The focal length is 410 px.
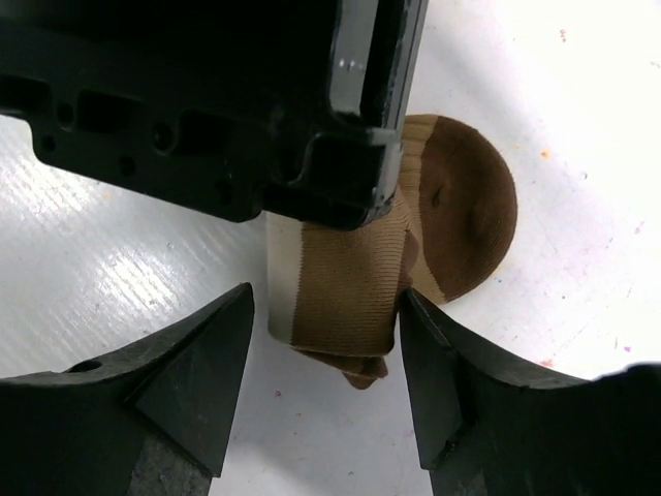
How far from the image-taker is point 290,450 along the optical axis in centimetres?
16.1

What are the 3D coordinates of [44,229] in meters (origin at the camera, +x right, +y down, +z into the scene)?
(-0.109, -0.006, 0.149)

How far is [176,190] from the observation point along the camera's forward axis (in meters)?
0.064

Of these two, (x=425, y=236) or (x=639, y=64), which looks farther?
(x=639, y=64)

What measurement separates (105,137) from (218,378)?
6.7 centimetres

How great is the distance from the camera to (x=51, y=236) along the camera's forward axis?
14.9 centimetres

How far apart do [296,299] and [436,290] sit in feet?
0.210

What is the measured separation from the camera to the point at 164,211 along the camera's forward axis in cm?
15.5

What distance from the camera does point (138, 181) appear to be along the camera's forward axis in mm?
66

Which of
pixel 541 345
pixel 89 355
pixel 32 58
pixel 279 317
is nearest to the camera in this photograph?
pixel 32 58

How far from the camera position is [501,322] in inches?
6.90

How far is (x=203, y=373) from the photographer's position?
0.097m

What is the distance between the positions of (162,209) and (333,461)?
0.121 m

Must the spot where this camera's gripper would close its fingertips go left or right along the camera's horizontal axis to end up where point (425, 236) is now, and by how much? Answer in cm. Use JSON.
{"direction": "right", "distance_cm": 3.9}

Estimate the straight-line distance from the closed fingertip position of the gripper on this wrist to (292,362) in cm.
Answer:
3.3

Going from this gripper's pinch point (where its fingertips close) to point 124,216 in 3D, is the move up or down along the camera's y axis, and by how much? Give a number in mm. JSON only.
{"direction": "up", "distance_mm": 30}

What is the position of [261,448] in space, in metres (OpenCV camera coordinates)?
(-0.030, 0.080, 0.159)

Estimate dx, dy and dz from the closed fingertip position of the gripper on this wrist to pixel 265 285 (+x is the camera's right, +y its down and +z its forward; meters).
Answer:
(-0.024, -0.003, 0.011)

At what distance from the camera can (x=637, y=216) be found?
0.612 ft

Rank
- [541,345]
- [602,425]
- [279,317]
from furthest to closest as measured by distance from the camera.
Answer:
[541,345]
[279,317]
[602,425]

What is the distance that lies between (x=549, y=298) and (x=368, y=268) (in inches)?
4.14

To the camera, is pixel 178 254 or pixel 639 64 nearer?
pixel 178 254

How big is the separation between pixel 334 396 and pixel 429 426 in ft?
0.239

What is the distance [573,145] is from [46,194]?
0.219 m

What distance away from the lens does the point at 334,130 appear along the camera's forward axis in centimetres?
4.7

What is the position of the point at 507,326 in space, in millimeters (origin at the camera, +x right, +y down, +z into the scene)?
(73, 35, 176)

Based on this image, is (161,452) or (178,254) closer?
(161,452)
